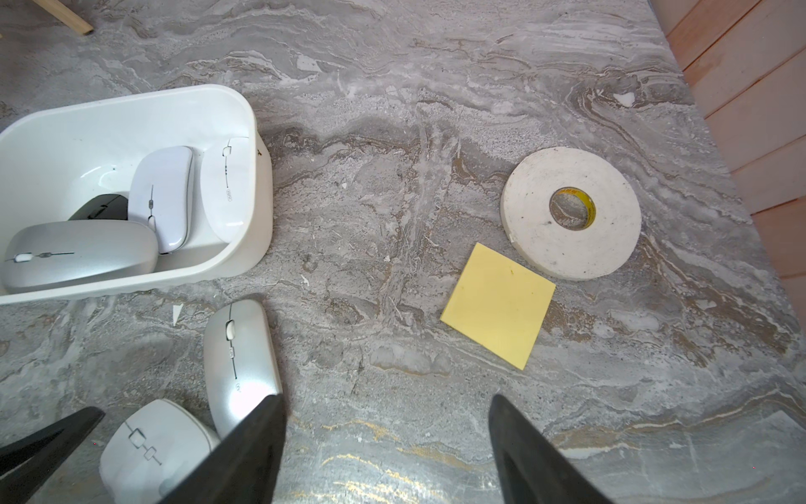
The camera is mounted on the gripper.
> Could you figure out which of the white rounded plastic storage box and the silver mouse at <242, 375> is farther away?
The white rounded plastic storage box
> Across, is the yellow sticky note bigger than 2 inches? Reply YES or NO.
YES
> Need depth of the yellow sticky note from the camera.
9.7 inches
